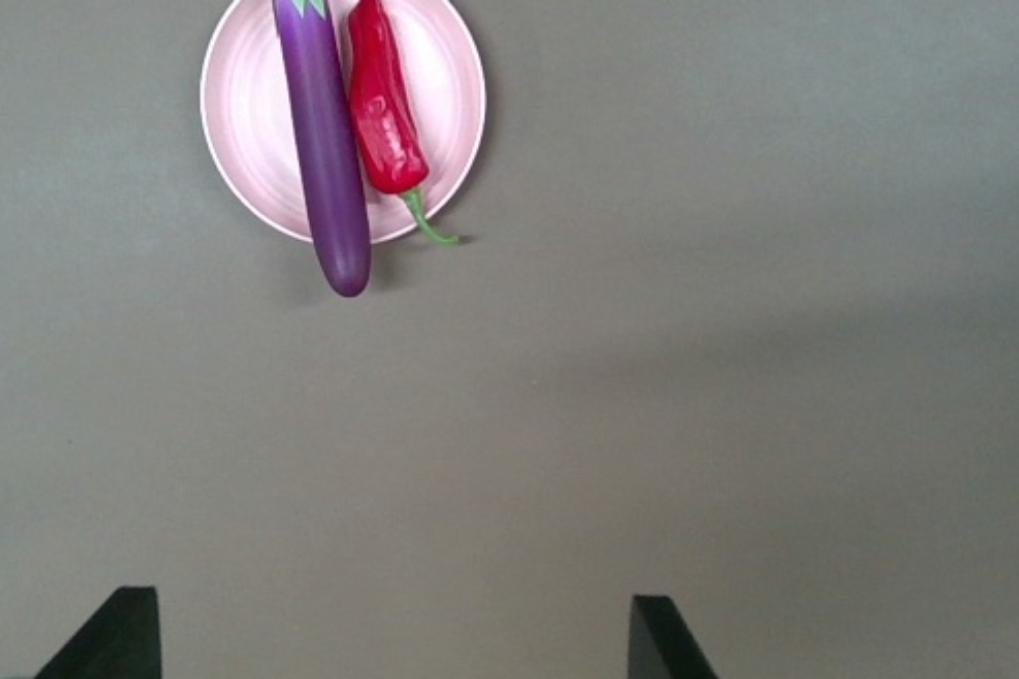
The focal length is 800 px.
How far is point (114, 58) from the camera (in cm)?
57.3
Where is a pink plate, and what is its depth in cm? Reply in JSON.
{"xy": [244, 93], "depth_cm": 56.7}
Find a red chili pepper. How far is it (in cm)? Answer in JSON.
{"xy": [378, 93], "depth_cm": 53.0}
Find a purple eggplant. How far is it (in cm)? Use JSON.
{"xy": [322, 122], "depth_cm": 51.8}
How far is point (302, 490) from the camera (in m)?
0.630
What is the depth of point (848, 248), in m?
0.590
